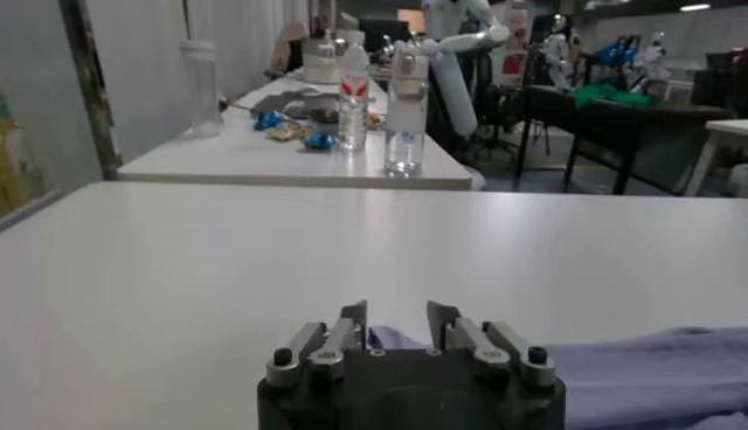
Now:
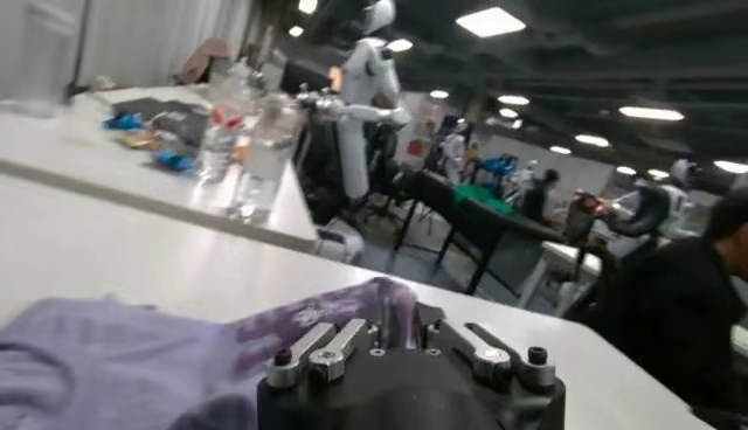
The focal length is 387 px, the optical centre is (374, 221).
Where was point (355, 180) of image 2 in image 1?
[464, 116]
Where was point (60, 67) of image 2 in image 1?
[212, 89]
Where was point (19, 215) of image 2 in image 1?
[252, 211]
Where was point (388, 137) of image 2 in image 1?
[481, 62]
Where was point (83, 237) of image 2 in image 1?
[301, 217]
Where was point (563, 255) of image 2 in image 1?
[742, 130]
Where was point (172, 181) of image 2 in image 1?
[328, 158]
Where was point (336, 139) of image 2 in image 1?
[434, 81]
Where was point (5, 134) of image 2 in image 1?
[202, 156]
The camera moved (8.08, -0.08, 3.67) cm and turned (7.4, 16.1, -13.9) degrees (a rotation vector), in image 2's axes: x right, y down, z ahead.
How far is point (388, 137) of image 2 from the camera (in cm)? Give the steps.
Match in image 1: (481, 62)
Lens distortion: small
With the camera's turn undone = (481, 62) rotated by (-7.4, -16.1, 13.9) degrees = (395, 138)
Shift in x = 395 − 388 = 7 px, too small to triangulate
Depth by eye ≈ 404.6 cm
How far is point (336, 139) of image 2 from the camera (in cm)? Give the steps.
Match in image 1: (434, 81)
Lens distortion: small
With the camera's turn undone = (434, 81) rotated by (-7.4, -16.1, 13.9) degrees = (350, 141)
Shift in x = 350 − 336 = 14 px
Pixels from centre = 350 − 374 = -24 px
Depth = (focal length × move right − pixels from centre × move ahead) / shift = (387 × 8.08 − (-24) × 3.67) / 14 = (3126.96 − (-88.08)) / 14 = 3215.04 / 14 = 229.6 cm
